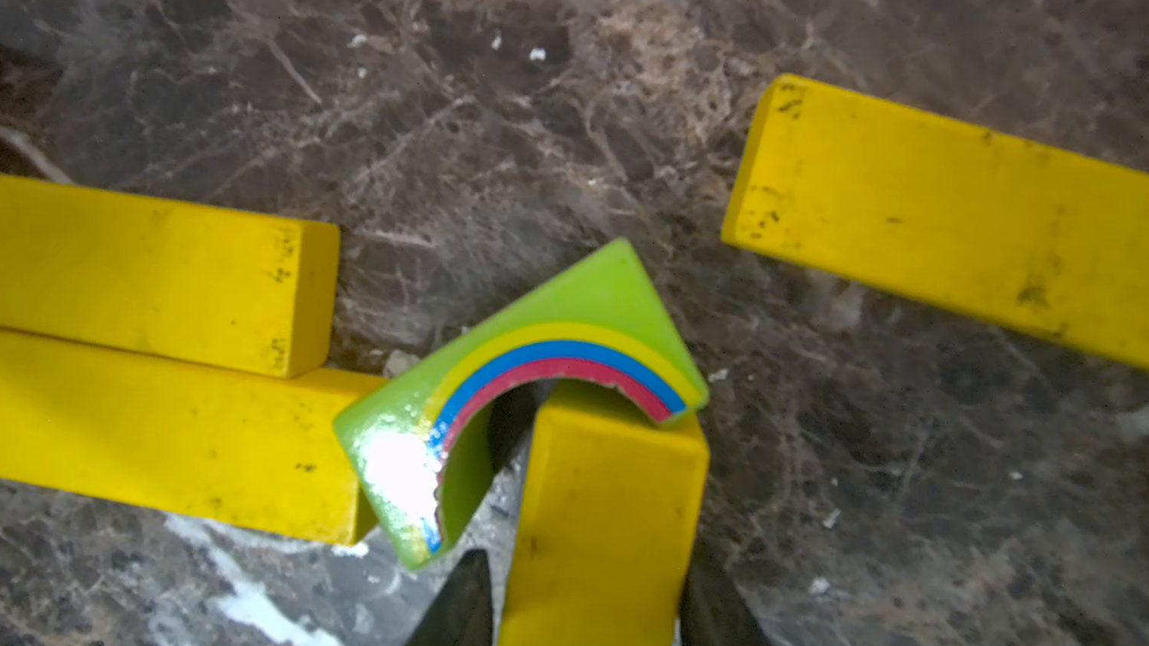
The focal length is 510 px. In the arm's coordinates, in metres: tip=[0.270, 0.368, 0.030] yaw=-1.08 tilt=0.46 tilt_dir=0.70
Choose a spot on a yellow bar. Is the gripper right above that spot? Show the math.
Yellow bar: at (600, 498)
Spot straight below the gripper: (586, 571)
Gap right in the picture ≈ 0.004 m
Gap up in the picture ≈ 0.017 m
Picture right, in the arm's axes = (cos(yaw), sin(yaw)) = (cos(-1.08), sin(-1.08)) = (0.471, -0.882)
Picture up, in the arm's axes = (-sin(yaw), cos(yaw)) = (0.882, 0.471)
Move = gap right · picture right + gap up · picture up = 0.004 · (0.471, -0.882) + 0.017 · (0.882, 0.471) = (0.017, 0.004) m
Goal = tip + move = (0.270, 0.368) + (0.017, 0.004) = (0.287, 0.372) m
Distance to move = √(0.017² + 0.004²) = 0.017 m
Lined up (within 0.02 m)? 0.017 < 0.02, so yes
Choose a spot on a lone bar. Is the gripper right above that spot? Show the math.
Lone bar: at (1010, 230)
Spot straight below the gripper: (586, 571)
Gap right in the picture ≈ 0.074 m
Gap up in the picture ≈ 0.058 m
Picture right, in the arm's axes = (cos(yaw), sin(yaw)) = (cos(-1.08), sin(-1.08)) = (0.471, -0.882)
Picture up, in the arm's axes = (-sin(yaw), cos(yaw)) = (0.882, 0.471)
Move = gap right · picture right + gap up · picture up = 0.074 · (0.471, -0.882) + 0.058 · (0.882, 0.471) = (0.086, -0.038) m
Goal = tip + move = (0.270, 0.368) + (0.086, -0.038) = (0.356, 0.330) m
Distance to move = √(0.086² + (-0.038)²) = 0.094 m
Lined up (within 0.02 m)? 0.094 ≥ 0.02, so no
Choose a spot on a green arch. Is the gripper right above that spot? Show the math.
Green arch: at (580, 295)
Spot straight below the gripper: (586, 571)
Gap right in the picture ≈ 0.001 m
Gap up in the picture ≈ 0.048 m
Picture right, in the arm's axes = (cos(yaw), sin(yaw)) = (cos(-1.08), sin(-1.08)) = (0.471, -0.882)
Picture up, in the arm's axes = (-sin(yaw), cos(yaw)) = (0.882, 0.471)
Move = gap right · picture right + gap up · picture up = 0.001 · (0.471, -0.882) + 0.048 · (0.882, 0.471) = (0.043, 0.022) m
Goal = tip + move = (0.270, 0.368) + (0.043, 0.022) = (0.313, 0.390) m
Distance to move = √(0.043² + 0.022²) = 0.048 m
Lined up (within 0.02 m)? 0.048 ≥ 0.02, so no
